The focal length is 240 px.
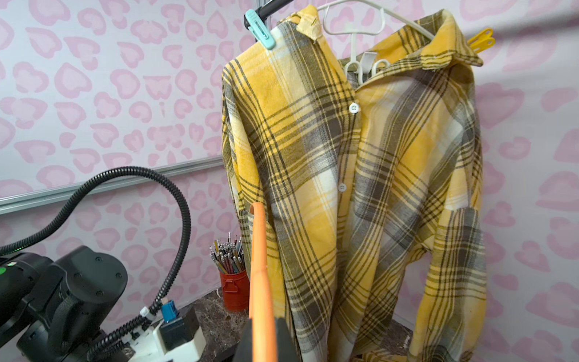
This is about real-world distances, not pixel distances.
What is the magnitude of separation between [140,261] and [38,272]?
49.1cm

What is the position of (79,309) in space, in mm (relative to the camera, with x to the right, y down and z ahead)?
(-199, 113, 215)

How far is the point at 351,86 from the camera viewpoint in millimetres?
314

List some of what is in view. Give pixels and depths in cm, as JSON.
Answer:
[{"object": "yellow plaid long-sleeve shirt", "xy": [351, 177], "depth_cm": 37.1}, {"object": "mint-teal clothespin", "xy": [258, 30], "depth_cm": 29.6}, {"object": "yellow clothespin", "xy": [481, 39], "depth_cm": 33.9}]

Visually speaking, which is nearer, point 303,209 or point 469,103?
point 303,209

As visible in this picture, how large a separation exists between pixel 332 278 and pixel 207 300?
552mm

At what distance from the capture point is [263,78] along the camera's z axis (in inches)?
11.80

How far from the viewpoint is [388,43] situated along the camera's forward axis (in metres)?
0.360

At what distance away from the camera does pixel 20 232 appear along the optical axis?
0.512 metres

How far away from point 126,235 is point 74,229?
12.5 cm

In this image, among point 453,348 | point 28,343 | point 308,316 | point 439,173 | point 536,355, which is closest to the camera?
point 28,343

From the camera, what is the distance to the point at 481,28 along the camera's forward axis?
0.471 metres

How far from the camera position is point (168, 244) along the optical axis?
29.50 inches

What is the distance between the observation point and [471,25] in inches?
18.86

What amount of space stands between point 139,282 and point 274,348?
2.672 feet

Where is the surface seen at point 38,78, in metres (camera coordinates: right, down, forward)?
(-0.577, -0.220, 0.490)

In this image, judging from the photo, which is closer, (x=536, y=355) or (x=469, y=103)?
(x=469, y=103)

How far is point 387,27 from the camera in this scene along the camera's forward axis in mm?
581
